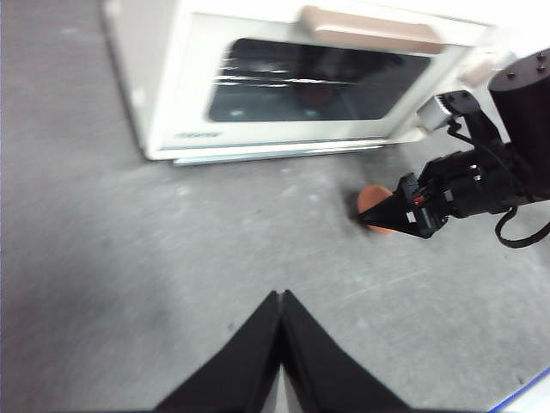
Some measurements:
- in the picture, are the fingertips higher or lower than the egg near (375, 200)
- Lower.
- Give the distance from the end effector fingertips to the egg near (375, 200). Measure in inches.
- 13.3 inches.
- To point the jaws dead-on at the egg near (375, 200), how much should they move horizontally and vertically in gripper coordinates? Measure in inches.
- 4.2 inches right / 3.1 inches down.
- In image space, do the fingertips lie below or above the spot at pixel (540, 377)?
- Above.
